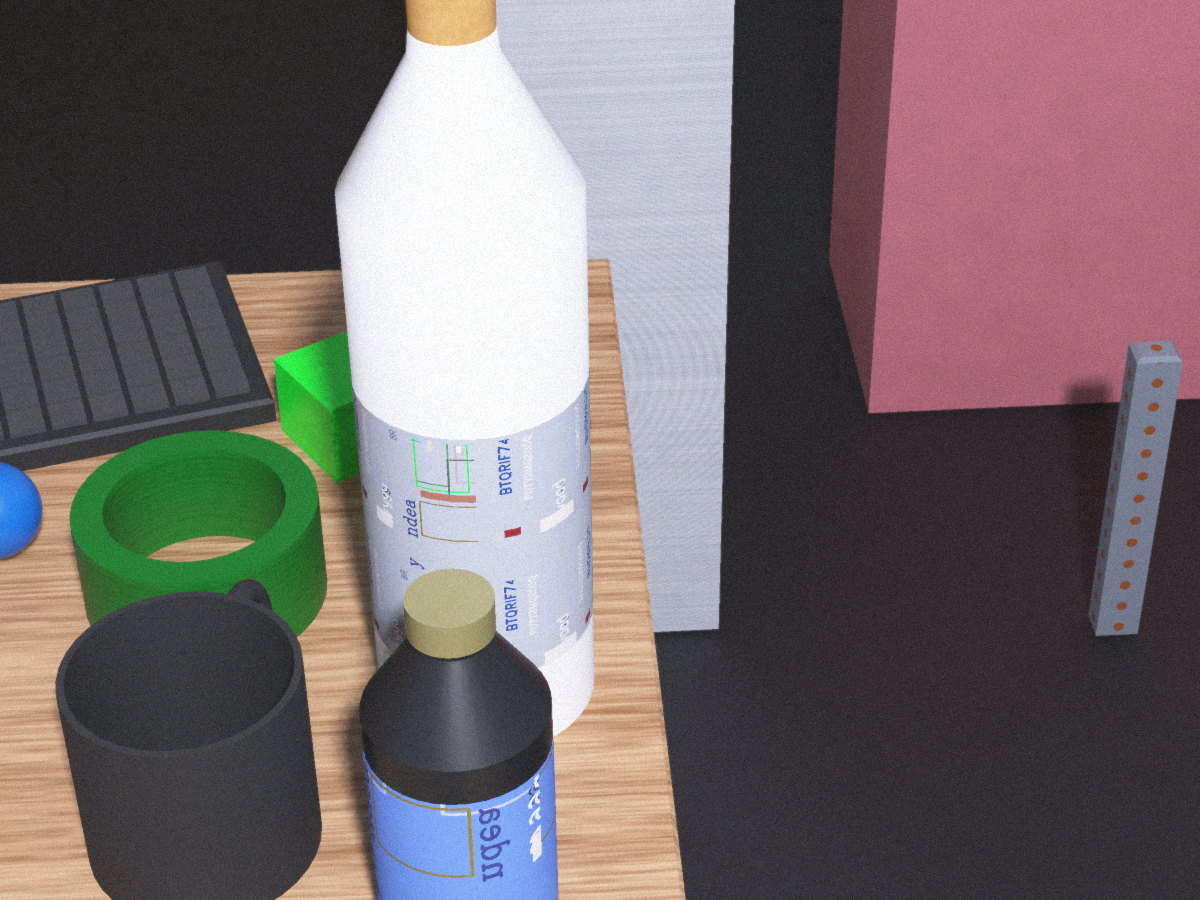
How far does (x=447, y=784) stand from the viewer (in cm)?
78.0

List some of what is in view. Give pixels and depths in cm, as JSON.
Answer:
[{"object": "bottle", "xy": [472, 345], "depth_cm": 81.9}, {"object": "mug", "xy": [207, 795], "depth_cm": 83.0}]

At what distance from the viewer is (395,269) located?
80.6cm

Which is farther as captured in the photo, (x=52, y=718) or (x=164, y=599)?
(x=52, y=718)

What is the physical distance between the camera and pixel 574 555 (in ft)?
2.958

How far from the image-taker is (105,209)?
9.818 feet

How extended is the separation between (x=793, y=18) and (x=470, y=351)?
266.0 cm

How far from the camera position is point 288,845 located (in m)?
0.869

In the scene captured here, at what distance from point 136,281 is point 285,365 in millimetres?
144

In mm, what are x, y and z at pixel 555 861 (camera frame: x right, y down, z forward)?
(-16, 146, 841)

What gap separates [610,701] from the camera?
0.959 meters

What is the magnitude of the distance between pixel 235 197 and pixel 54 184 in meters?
0.240

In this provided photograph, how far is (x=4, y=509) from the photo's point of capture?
1.010m

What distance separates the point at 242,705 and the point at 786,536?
5.166 ft

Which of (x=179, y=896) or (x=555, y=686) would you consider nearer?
(x=179, y=896)

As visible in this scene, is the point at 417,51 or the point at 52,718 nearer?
the point at 417,51

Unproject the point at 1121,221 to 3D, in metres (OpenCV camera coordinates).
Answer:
(0.548, -0.240, 2.489)

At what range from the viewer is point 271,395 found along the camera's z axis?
111.2 centimetres
